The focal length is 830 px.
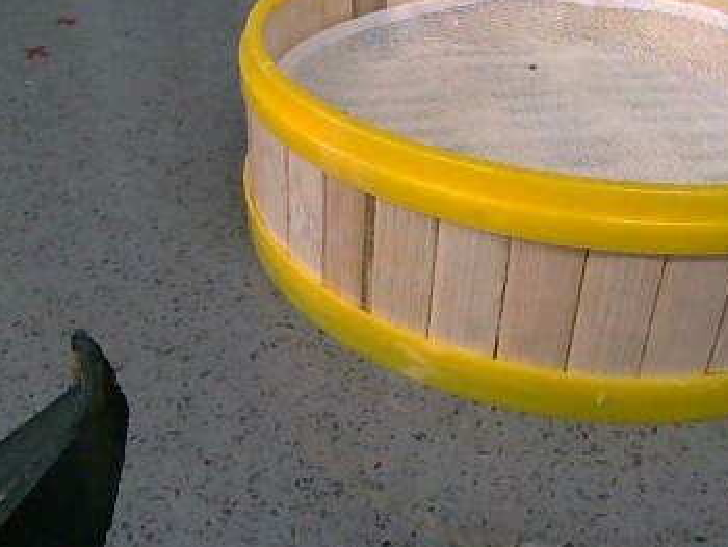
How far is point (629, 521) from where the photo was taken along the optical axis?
185 mm

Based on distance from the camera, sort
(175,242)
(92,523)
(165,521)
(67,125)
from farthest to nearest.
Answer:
(67,125), (175,242), (165,521), (92,523)

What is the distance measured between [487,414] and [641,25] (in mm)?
216

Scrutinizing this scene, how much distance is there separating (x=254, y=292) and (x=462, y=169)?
9.1 centimetres

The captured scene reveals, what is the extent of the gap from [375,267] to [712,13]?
0.21 m

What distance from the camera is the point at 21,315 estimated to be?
0.790 feet

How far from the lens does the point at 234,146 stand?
333mm

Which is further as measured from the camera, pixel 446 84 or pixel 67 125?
pixel 67 125

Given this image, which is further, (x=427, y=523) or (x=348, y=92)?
(x=348, y=92)

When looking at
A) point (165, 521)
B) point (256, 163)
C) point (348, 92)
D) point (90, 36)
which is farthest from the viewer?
point (90, 36)

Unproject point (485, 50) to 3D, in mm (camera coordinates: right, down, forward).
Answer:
(51, -94, 344)

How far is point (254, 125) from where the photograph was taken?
239mm

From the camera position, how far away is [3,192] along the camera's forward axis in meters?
0.30

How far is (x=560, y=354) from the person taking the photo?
0.20m

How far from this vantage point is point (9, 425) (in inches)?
8.06

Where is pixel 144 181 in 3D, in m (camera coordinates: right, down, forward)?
(-0.080, -0.034, 0.306)

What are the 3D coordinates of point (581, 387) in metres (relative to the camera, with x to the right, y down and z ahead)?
(0.053, 0.028, 0.204)

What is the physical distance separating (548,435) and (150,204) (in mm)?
162

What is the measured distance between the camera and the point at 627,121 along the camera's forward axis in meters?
0.29

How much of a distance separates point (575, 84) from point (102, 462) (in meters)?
0.27

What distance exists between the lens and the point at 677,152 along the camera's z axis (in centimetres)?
27.5

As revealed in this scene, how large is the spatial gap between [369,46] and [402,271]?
0.502 ft

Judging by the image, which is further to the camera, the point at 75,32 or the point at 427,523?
the point at 75,32
